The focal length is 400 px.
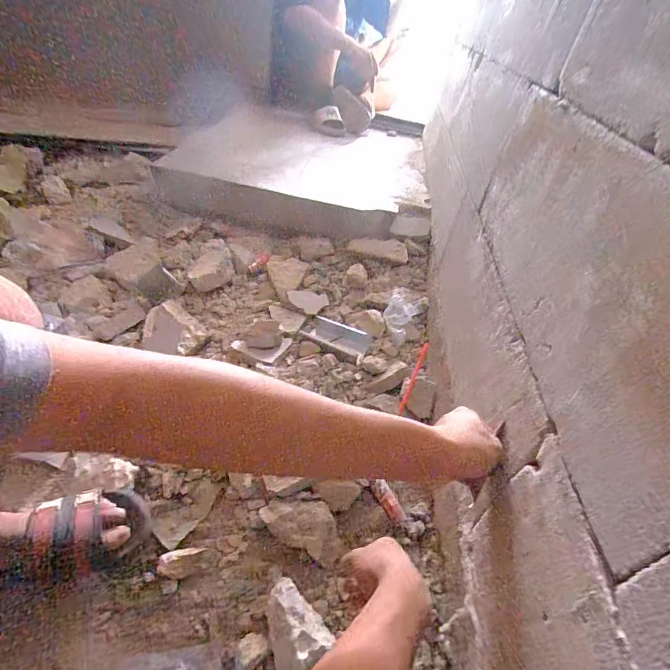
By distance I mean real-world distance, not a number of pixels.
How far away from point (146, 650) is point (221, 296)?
0.674 m

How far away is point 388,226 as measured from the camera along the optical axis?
3.499 ft

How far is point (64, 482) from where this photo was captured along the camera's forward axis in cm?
62.0

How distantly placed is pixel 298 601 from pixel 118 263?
0.907 meters

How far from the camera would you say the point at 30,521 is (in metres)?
0.497

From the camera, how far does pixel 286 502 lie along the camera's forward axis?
0.581 m

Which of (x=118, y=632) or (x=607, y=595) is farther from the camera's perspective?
(x=118, y=632)

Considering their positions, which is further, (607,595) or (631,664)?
(607,595)

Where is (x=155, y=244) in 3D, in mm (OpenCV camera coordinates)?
(-470, -236, 1048)

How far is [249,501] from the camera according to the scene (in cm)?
61.3

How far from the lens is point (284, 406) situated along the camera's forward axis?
0.915 feet

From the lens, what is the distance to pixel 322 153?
115.1cm

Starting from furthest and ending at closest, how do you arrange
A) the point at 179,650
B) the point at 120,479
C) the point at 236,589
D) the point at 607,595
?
1. the point at 120,479
2. the point at 236,589
3. the point at 179,650
4. the point at 607,595

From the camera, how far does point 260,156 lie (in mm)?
1139

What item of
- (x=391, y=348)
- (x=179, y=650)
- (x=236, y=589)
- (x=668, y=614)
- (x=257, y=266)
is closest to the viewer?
(x=668, y=614)

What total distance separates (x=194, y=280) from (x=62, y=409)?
2.549 feet

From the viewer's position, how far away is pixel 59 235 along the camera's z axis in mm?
956

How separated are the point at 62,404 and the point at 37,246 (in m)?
0.914

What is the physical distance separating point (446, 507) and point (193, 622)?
38.6cm

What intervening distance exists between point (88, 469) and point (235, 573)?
0.285 m

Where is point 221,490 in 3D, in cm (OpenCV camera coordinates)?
(-17.6, 24.0, 61.8)

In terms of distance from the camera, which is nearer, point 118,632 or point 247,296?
point 118,632

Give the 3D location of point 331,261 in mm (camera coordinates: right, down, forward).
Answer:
(-8, -193, 1055)
